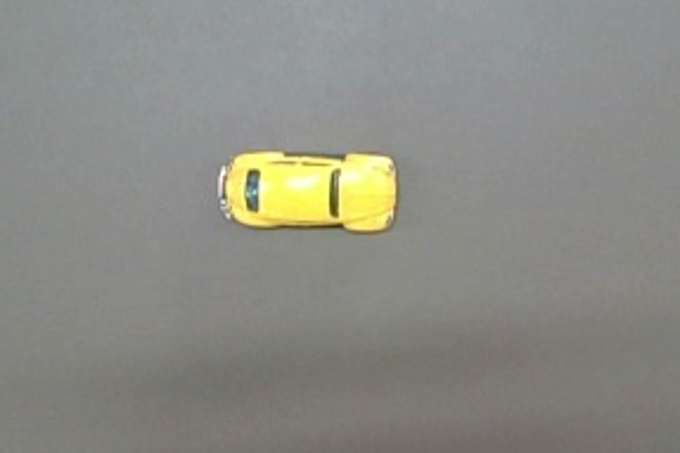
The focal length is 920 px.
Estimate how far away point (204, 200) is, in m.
0.590
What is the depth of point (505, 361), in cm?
60.5
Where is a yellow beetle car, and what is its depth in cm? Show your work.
Position in the image: (266, 188)
Opposite edges: (219, 192), (396, 192)
Size in the image = 396 - 219 = 177 px
True size: about 11.0 cm
Distance from the camera = focal length * true size / size in the image = 920 * 11.0 / 177 = 57.2 cm
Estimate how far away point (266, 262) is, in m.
0.595
